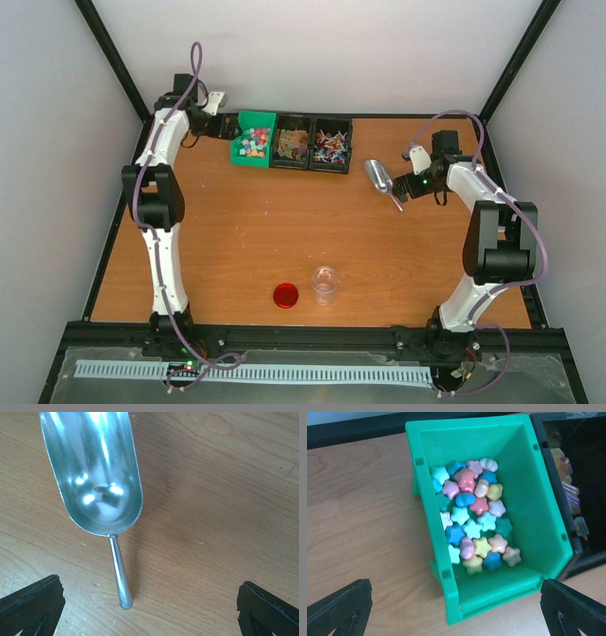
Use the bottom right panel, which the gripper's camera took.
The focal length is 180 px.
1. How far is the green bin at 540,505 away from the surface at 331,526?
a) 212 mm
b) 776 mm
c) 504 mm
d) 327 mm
a) 212 mm
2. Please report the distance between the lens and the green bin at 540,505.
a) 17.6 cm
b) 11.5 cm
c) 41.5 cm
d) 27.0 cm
a) 17.6 cm
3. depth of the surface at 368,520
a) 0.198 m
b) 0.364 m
a) 0.198 m
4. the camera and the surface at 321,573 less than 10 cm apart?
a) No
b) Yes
a) No
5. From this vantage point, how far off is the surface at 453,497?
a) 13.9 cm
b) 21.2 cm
b) 21.2 cm
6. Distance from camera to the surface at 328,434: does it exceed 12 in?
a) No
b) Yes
a) No
